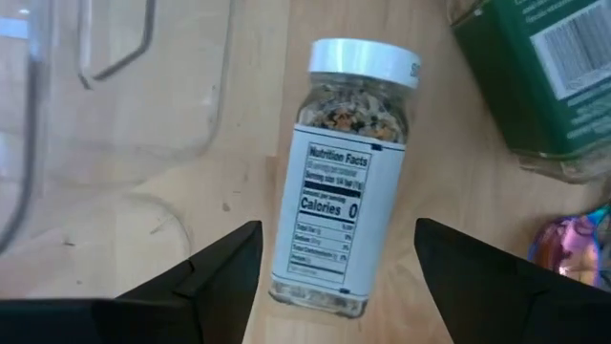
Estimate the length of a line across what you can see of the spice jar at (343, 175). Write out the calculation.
Physical size ~ 4.0 cm
Endpoints: (289, 164), (396, 186)
Size in pixels = sqrt((396 - 289)**2 + (186 - 164)**2) = 109 px
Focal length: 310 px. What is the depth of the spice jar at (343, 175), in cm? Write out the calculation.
Depth = focal length * physical size / size in pixels = 310 * 4.0 / 109 = 11.4 cm
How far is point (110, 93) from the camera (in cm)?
16.3
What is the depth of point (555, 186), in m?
0.144
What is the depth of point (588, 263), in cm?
13.5
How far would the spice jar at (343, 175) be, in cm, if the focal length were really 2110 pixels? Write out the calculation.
Depth = focal length * physical size / size in pixels = 2110 * 4.0 / 109 = 77.4 cm
